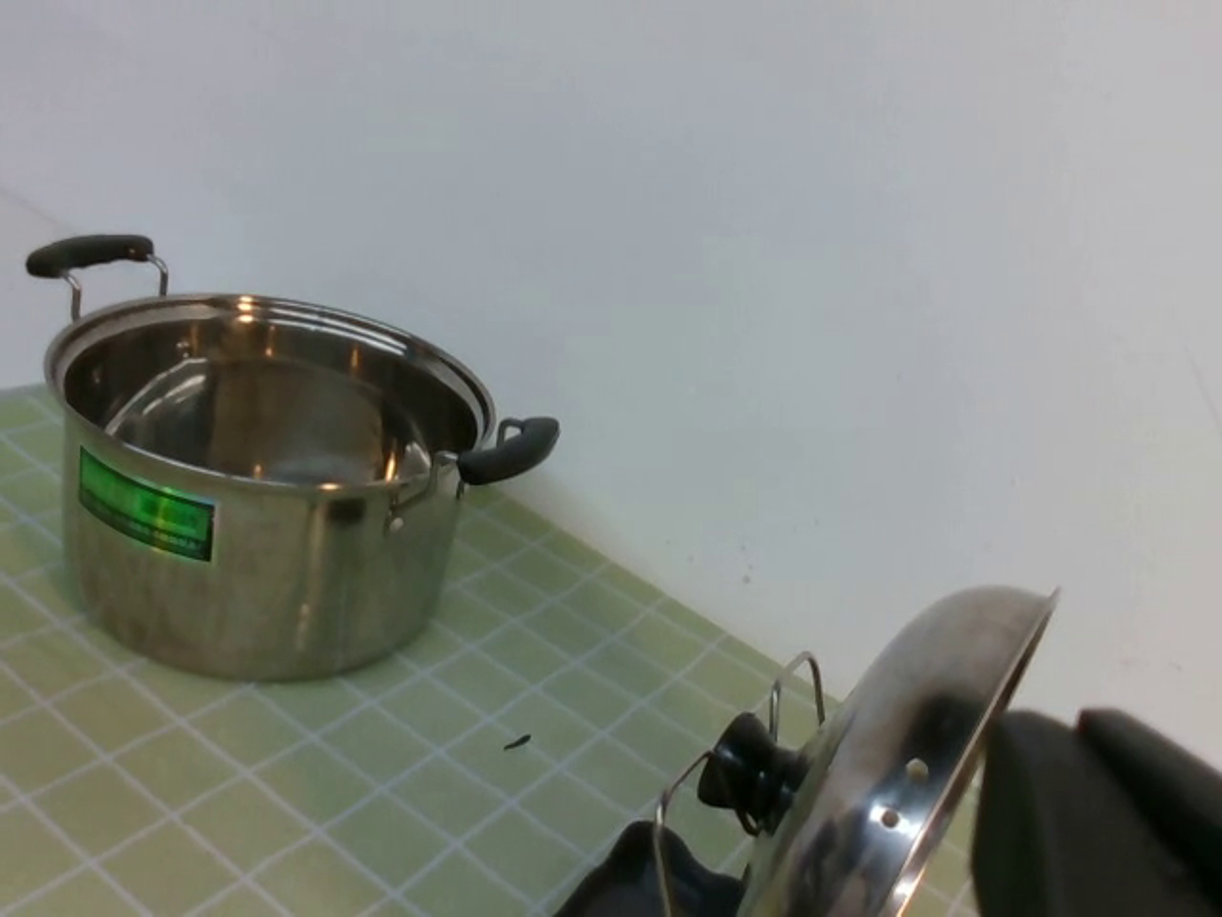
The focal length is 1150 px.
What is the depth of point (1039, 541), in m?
0.642
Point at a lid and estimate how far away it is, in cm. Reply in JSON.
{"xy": [854, 839], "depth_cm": 32.9}
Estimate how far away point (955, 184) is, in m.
0.599
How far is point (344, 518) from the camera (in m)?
0.558
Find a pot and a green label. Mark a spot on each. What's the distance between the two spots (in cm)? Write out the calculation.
Pot: pixel (273, 457), depth ≈ 71.8 cm
Green label: pixel (159, 516), depth ≈ 54.0 cm
Gap across the image ≈ 3.2 cm
Depth gap = 71.8 − 54.0 = 17.8 cm
Total distance = √(gap across the image² + depth gap²) = √(3.2² + 17.8²) = 18.1 cm
